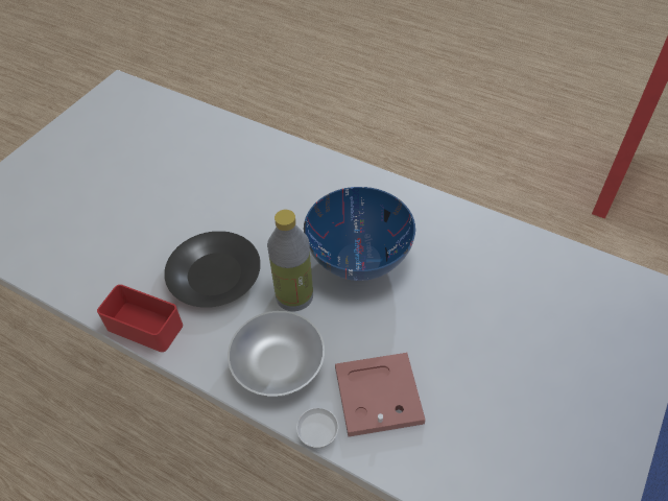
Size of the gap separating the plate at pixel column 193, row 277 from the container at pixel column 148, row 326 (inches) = 0.9 in
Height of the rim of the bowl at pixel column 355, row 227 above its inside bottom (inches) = 3.4 in
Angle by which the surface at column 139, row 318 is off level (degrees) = 0°
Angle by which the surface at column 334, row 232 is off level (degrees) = 50°
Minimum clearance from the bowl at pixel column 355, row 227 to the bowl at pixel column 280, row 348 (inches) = 3.3 in
